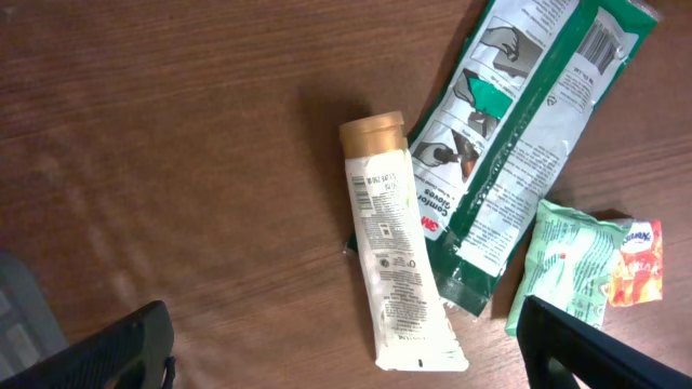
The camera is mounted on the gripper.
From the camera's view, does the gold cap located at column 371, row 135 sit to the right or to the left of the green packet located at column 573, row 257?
left

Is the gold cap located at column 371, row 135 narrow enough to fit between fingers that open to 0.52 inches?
no

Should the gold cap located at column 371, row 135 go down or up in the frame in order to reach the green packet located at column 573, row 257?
down

